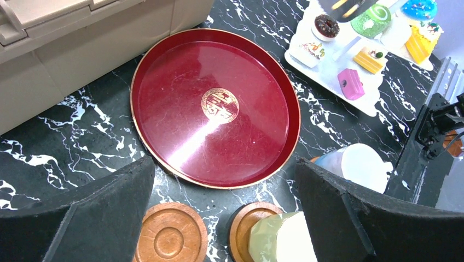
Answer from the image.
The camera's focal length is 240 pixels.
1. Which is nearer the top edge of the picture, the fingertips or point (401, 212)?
The fingertips
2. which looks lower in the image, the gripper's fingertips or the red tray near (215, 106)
The gripper's fingertips
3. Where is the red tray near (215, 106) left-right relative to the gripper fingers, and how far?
Left 2.0 centimetres
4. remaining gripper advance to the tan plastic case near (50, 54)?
Approximately 15.1 centimetres
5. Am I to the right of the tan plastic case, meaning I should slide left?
Yes
